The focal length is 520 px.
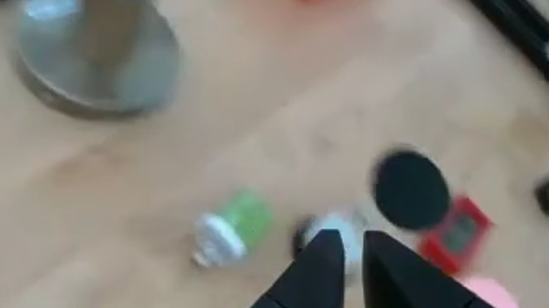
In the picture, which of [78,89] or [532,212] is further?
[532,212]

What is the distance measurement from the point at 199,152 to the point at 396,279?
0.867 feet

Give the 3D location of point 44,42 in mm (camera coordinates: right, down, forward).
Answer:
(-131, -64, 306)

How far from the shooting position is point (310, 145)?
0.378m

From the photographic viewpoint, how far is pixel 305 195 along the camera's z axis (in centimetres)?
35.4

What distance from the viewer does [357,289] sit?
1.094ft

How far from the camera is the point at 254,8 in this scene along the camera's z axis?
423 millimetres

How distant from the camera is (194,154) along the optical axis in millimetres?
333

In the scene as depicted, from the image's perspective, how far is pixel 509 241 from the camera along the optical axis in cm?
41.6

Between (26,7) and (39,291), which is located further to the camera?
(26,7)

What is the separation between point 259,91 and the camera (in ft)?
1.253

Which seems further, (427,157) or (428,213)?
(427,157)

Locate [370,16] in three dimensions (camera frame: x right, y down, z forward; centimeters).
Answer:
(9.0, -12.7, 48.2)

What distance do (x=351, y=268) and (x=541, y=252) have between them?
0.195 meters

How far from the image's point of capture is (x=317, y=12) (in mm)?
453

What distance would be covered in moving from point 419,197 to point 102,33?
0.819 ft

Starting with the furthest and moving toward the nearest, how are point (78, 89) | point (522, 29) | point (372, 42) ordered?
1. point (522, 29)
2. point (372, 42)
3. point (78, 89)

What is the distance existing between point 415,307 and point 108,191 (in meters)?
0.254

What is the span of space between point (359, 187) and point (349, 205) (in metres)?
0.018

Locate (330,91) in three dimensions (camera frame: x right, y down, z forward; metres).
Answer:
(0.045, -0.050, 0.413)

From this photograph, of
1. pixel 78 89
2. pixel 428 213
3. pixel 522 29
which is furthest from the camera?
pixel 522 29

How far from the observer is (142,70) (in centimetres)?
32.7
